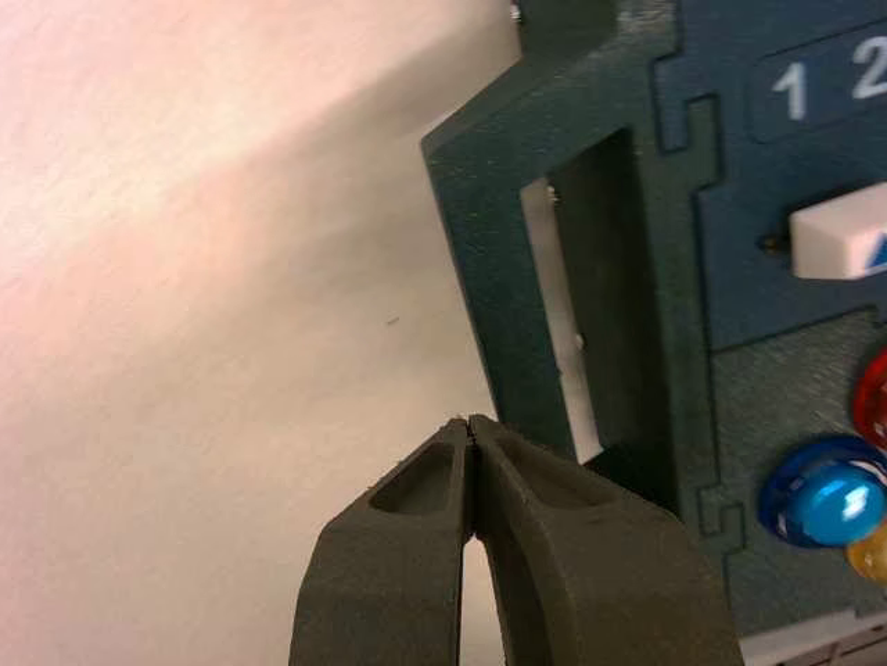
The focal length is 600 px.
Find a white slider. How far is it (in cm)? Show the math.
Position in the image: (861, 231)
Edges: (842, 195), (869, 275)
Size in the image = √((869 - 842)² + (275 - 195)²) = 84 px
Real size ≈ 1.7 cm
Distance from the camera = focal length × real size / size in the image = 600 × 1.7 / 84 = 12.1 cm
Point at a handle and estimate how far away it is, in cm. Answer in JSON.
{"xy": [524, 278], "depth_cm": 13.0}
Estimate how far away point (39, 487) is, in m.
0.23
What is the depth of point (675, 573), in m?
0.07
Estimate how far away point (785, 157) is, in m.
0.12
